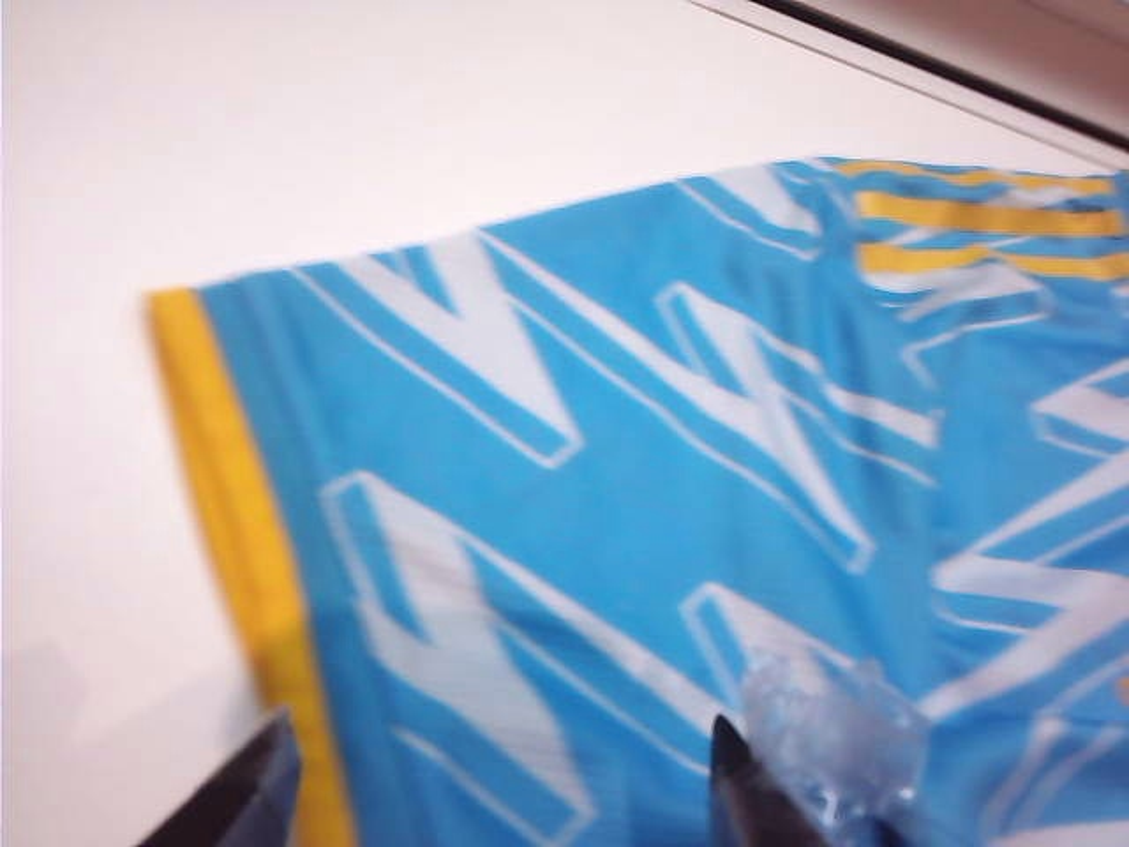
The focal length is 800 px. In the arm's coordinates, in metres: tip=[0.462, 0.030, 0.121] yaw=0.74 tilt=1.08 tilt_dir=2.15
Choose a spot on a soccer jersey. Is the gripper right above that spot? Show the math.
Soccer jersey: pixel (239, 528)
Where the gripper would land: (407, 821)
Offset right in the picture ~ -0.046 m
Offset up in the picture ~ 0.057 m
Picture right, in the arm's axes = (cos(yaw), sin(yaw)) = (cos(0.74), sin(0.74)) = (0.738, 0.674)
Picture up, in the arm's axes = (-sin(yaw), cos(yaw)) = (-0.674, 0.738)
Move = offset right * picture right + offset up * picture up = -0.046 * (0.738, 0.674) + 0.057 * (-0.674, 0.738) = (-0.072, 0.011) m
Target = tip + move = (0.462, 0.030) + (-0.072, 0.011) = (0.390, 0.041) m
Distance to move = sqrt((-0.072)**2 + 0.011**2) = 0.073 m
Lined up (within 0.02 m)? 0.073 >= 0.02, so no
